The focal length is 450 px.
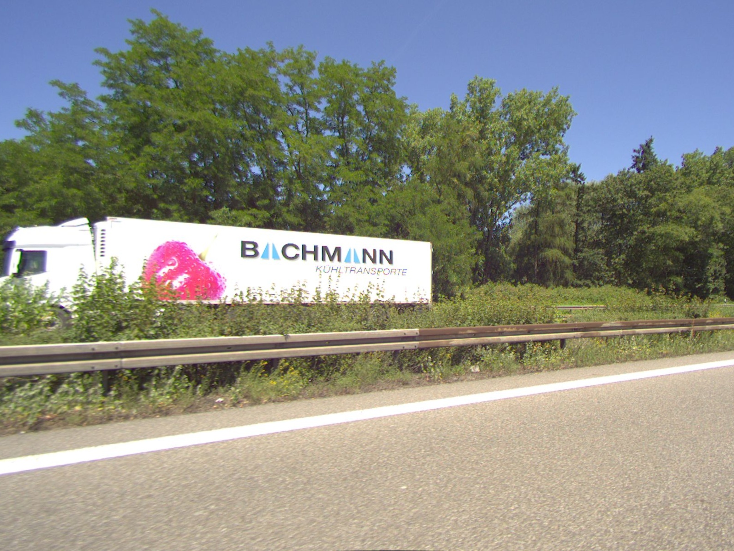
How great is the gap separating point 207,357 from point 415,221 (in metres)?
31.7

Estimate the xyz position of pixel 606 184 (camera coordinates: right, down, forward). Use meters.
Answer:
(29.66, -10.78, 54.39)

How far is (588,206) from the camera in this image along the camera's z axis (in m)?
56.6

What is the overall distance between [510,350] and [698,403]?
10.8 ft

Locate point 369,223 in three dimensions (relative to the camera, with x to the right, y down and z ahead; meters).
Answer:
(0.19, -3.50, 31.66)

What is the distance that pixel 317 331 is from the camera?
6264mm

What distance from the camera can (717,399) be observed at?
5651 mm

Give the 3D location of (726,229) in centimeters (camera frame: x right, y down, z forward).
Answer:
(5074, -618, 6086)

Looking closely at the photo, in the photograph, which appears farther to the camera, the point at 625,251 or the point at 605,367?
the point at 625,251

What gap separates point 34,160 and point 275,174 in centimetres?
1312

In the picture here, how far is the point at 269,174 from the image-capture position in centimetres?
3307

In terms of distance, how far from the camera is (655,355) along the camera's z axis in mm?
9086

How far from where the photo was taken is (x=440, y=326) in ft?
23.7

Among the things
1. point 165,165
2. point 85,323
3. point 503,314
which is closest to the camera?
point 85,323

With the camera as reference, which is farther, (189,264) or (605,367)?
(189,264)

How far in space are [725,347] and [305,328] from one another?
1015cm

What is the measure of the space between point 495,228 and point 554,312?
50392 millimetres

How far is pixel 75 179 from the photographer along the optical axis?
25.1m

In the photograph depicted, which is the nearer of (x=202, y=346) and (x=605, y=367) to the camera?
(x=202, y=346)

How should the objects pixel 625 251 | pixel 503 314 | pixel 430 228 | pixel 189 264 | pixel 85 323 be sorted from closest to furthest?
pixel 85 323 < pixel 503 314 < pixel 189 264 < pixel 430 228 < pixel 625 251

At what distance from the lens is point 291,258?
18886mm

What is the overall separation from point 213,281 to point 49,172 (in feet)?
44.4

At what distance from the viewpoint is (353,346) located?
6582 mm
